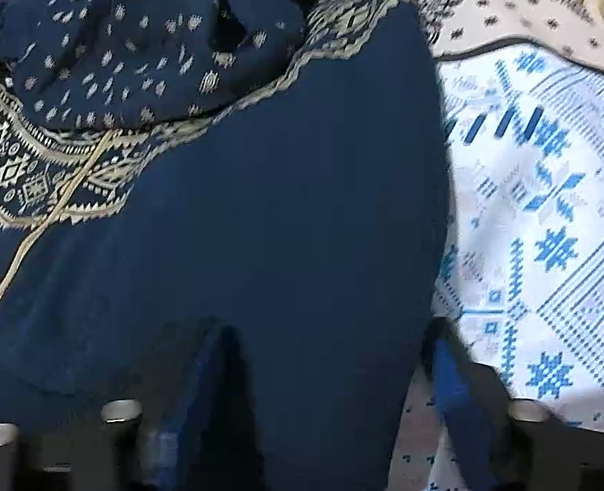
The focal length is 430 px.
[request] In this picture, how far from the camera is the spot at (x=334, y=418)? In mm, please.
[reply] 97 millimetres.
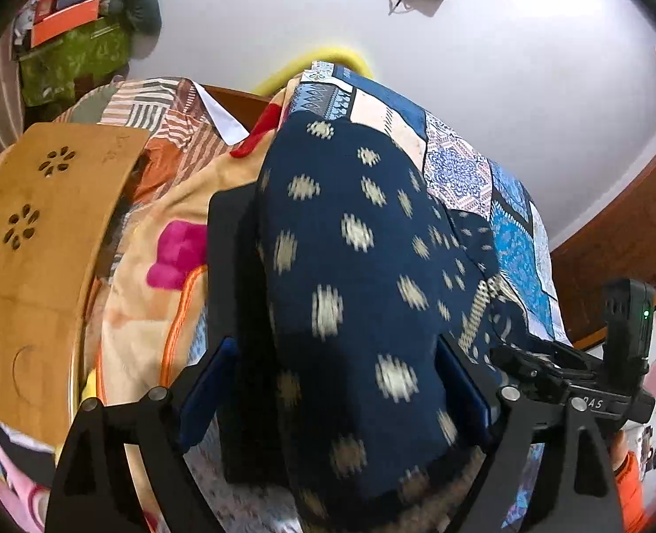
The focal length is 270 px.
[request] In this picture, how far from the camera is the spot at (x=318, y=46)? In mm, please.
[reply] 832 millimetres.
